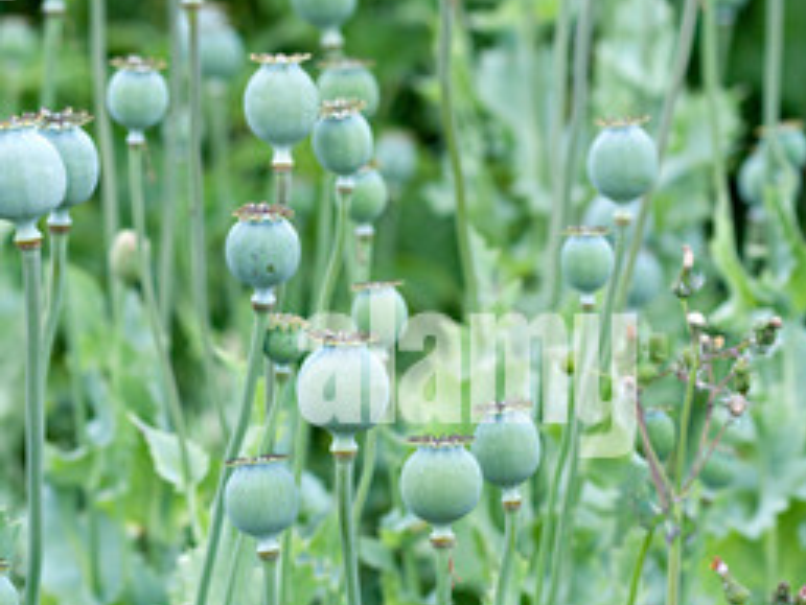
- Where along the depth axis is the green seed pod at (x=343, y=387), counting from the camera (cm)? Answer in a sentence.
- The camera sees the green seed pod at (x=343, y=387) at a depth of 142.8 cm.
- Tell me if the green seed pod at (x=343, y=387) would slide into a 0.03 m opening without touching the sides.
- no
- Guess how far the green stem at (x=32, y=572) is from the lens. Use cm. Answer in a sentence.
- Seen from the camera, the green stem at (x=32, y=572) lies at a depth of 155.9 cm.
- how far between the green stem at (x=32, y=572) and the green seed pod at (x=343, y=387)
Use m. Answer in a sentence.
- The distance of the green stem at (x=32, y=572) from the green seed pod at (x=343, y=387) is about 0.230 m.
